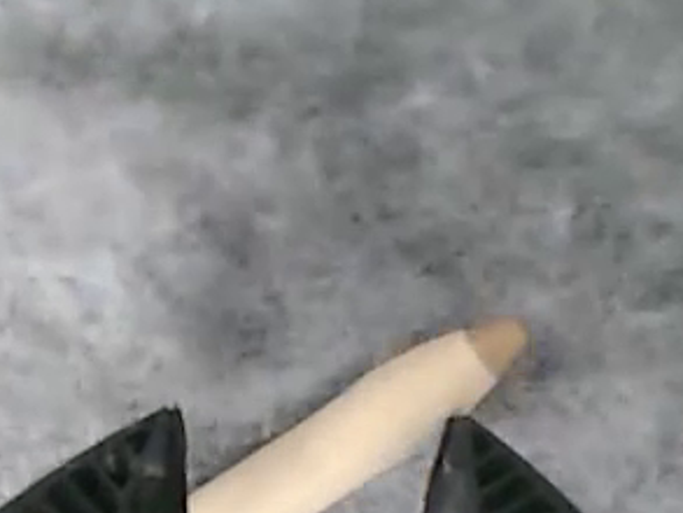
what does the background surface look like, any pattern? It's a mottled grey with blotchy lighter and darker patches.
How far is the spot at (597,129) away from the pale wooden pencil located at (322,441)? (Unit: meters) 0.049 m.
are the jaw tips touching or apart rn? Apart
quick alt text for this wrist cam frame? Pale brown-tipped stick near black gripper jaws
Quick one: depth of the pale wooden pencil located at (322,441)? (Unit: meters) 0.129 m.
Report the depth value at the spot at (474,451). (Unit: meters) 0.117 m.
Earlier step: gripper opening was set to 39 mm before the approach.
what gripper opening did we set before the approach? The gripper opening was set to 39 mm.
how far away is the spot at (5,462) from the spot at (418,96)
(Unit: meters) 0.070 m.
